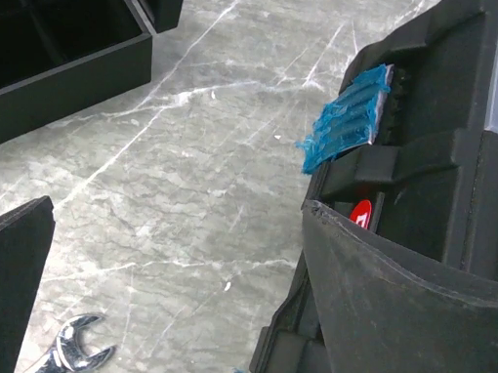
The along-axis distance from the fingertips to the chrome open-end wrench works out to 0.01 m.
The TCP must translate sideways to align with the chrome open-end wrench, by 0.09 m to the left.
